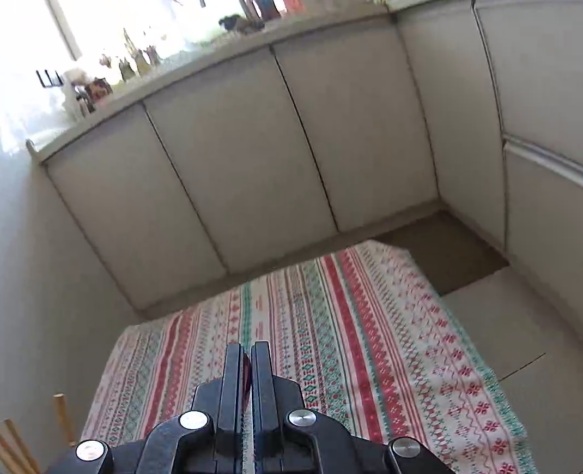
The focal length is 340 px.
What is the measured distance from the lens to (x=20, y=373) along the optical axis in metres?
0.516

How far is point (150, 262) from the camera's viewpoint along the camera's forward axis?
1.081 metres

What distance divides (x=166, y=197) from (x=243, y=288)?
1.688 feet

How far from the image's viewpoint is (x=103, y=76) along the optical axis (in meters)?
1.257

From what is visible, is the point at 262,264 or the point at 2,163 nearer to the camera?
the point at 2,163

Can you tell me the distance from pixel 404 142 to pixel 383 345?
79.3 centimetres

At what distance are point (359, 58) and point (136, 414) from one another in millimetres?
1035

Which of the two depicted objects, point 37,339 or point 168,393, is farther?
point 37,339

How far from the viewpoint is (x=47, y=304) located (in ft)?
2.286

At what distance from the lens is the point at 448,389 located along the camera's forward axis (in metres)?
0.331

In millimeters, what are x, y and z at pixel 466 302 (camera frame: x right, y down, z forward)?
(483, 164, 811)

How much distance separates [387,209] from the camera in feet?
3.701

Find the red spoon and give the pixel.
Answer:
(246, 377)

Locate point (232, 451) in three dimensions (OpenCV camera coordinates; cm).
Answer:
(-1.3, 5.1, 6.8)

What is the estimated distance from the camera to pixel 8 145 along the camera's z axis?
69.6cm

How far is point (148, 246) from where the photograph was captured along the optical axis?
3.459 ft

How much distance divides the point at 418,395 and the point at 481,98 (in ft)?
2.214

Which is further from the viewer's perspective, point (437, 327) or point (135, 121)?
point (135, 121)
